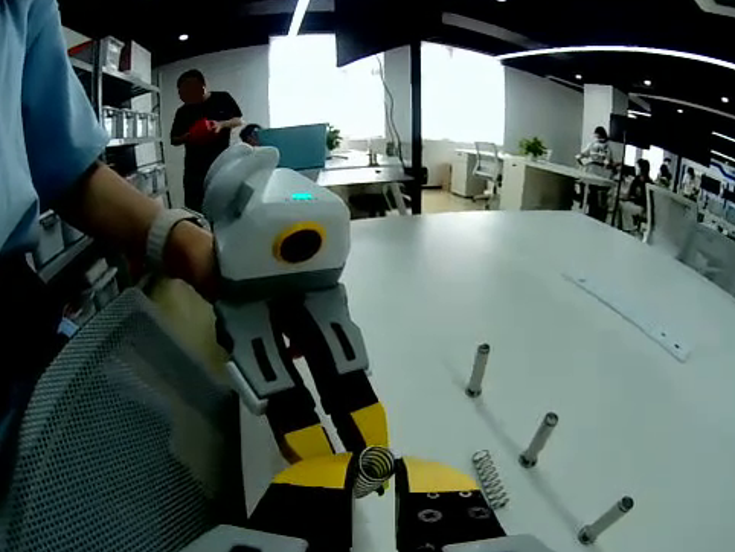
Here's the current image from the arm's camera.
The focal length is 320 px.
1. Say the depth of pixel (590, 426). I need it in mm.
238 mm.
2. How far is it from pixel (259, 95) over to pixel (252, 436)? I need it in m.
4.598 m.
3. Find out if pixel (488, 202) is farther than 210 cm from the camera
Yes.
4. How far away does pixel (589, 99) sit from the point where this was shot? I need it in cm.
379.2 cm.
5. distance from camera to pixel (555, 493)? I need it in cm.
18.3 cm.
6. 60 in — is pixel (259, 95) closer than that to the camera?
No.
